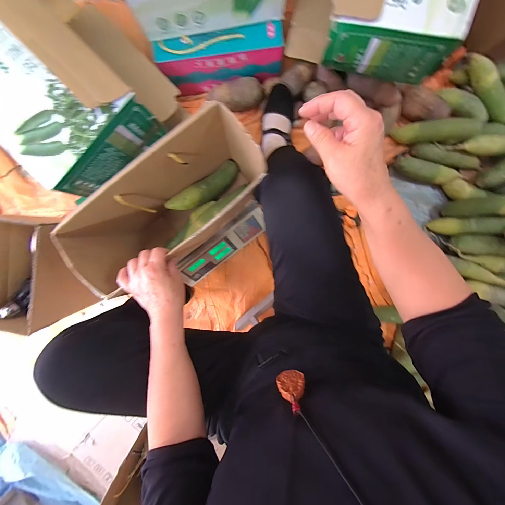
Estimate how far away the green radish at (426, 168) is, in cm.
66.4
